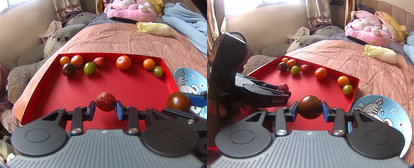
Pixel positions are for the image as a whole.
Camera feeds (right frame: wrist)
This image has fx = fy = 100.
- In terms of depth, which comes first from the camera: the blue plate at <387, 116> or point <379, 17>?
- The blue plate at <387, 116>, I think.
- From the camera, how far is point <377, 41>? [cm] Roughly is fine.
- 46 centimetres or so.
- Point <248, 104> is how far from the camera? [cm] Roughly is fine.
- Roughly 11 centimetres from the viewpoint.
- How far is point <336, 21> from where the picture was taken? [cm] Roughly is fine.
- Approximately 175 centimetres.
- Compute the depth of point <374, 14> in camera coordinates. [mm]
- Depth: 904 millimetres.
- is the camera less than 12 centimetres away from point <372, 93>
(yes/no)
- No
